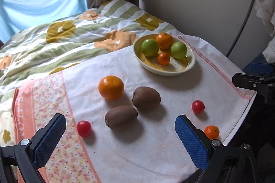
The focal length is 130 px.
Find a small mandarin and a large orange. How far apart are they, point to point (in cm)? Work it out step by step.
Small mandarin: at (211, 132), depth ≈ 19.7 cm
Large orange: at (111, 87), depth ≈ 27.2 cm
Gap across the image ≈ 22.3 cm
Depth gap = 27.2 - 19.7 = 7.5 cm
Distance = √(gap across the image² + depth gap²) = √(22.3² + 7.5²) = 23.5 cm
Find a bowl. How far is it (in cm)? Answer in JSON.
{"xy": [191, 66], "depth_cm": 31.4}
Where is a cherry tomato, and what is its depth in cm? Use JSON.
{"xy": [84, 128], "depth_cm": 23.1}
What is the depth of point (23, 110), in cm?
27.6
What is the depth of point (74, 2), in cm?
121.1
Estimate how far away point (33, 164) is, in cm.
4.6
